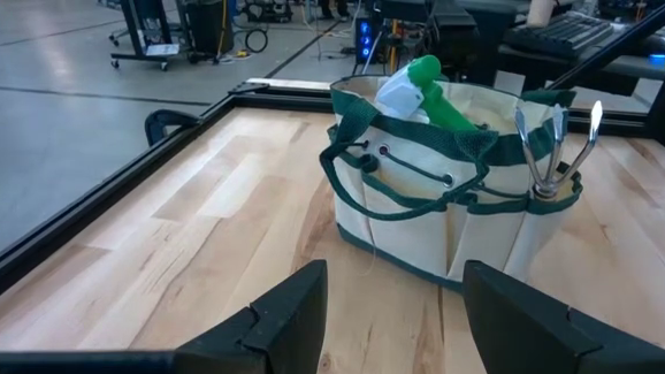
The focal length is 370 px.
**Question:** Find the left/right offset of the bag located at column 441, row 207 relative to the tips of the gripper.
**Answer:** Right by 45 mm.

**Question:** In gripper-forward terms, how far away is the bag located at column 441, row 207 from the tips?
**Answer:** 154 mm.

**Question:** How far left/right must the TCP travel to sit in line with the metal fork located at column 548, row 185?
**Answer:** Right by 107 mm.

**Question:** How far forward along the approach axis does the metal fork located at column 548, row 185 sit relative to the gripper's fingertips?
**Answer:** 131 mm.

